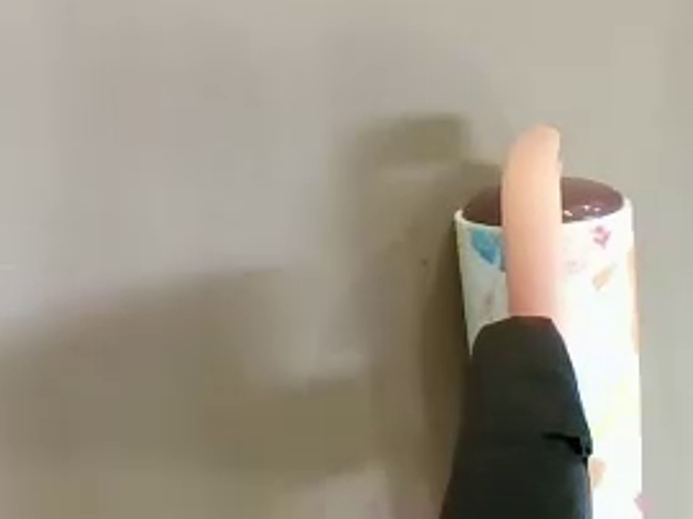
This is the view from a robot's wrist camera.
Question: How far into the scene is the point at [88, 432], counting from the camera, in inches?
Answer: 6.9

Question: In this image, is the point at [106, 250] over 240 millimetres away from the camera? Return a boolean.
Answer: false

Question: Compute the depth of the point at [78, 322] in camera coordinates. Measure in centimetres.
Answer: 17.3

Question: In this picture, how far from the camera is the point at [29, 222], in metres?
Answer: 0.165

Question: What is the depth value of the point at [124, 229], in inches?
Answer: 7.0

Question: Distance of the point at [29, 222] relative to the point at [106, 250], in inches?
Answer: 0.7

